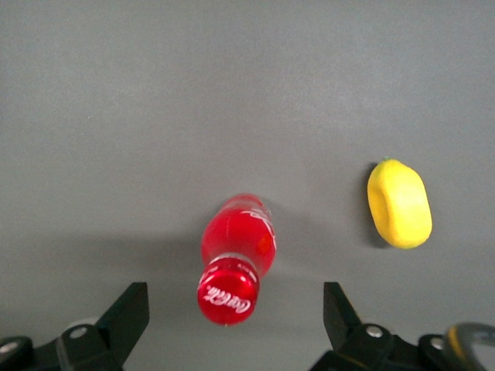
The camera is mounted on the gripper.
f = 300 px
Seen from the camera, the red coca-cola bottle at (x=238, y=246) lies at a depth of 14.9 centimeters.
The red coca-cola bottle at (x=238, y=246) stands 19.9 centimeters high.
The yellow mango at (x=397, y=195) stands 4.6 centimeters high.
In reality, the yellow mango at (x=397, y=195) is 5.2 centimeters wide.
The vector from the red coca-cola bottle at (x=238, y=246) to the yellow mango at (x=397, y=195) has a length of 18.9 centimeters.
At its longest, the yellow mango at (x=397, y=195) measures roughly 8.8 centimeters.
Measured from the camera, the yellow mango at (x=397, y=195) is 27.3 centimeters away.
